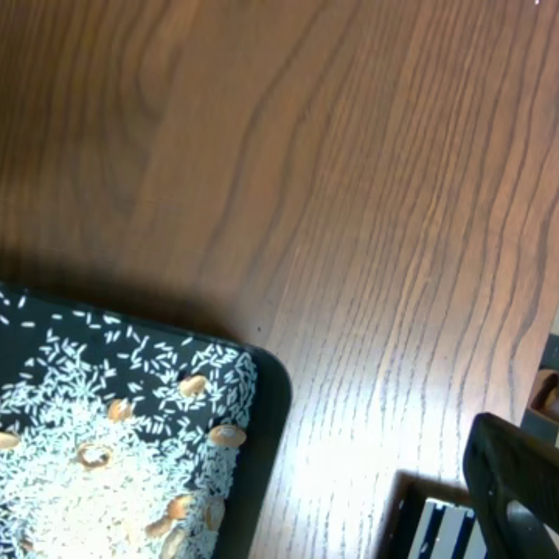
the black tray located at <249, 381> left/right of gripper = Right.
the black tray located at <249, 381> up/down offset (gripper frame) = Down: 10.7 centimetres.
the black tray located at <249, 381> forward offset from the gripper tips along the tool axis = 17.2 centimetres.
